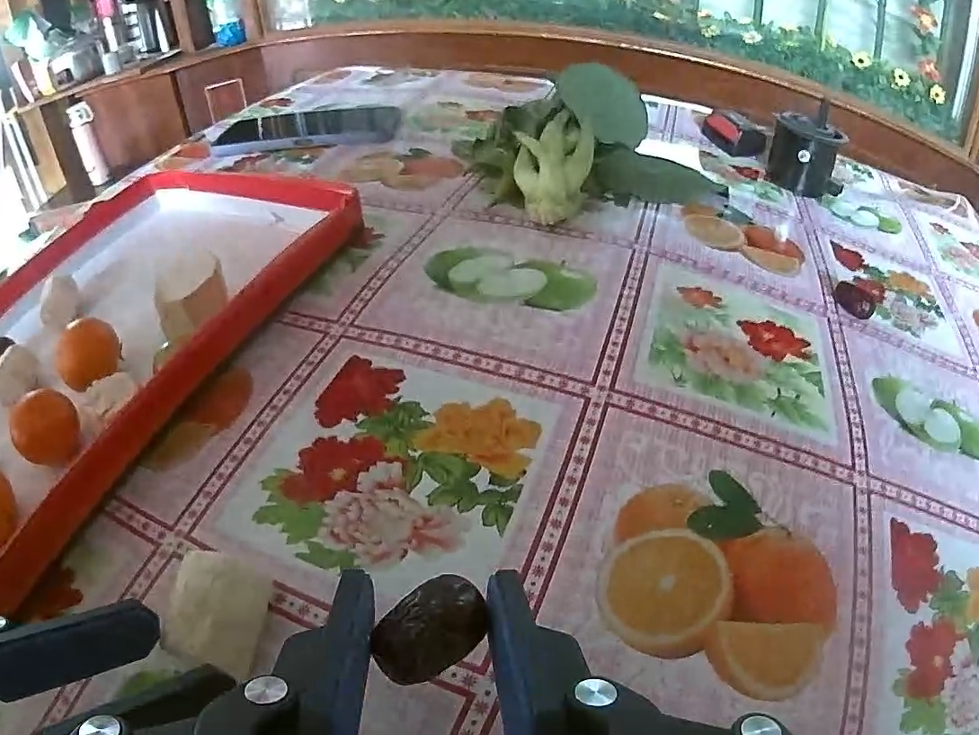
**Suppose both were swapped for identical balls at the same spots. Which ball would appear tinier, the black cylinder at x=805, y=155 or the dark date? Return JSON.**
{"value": "the black cylinder"}

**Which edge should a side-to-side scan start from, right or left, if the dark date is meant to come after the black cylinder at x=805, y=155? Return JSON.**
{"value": "right"}

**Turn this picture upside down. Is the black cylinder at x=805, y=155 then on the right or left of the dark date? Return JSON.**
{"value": "left"}

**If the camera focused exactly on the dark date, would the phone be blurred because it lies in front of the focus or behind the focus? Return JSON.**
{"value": "behind the focus"}

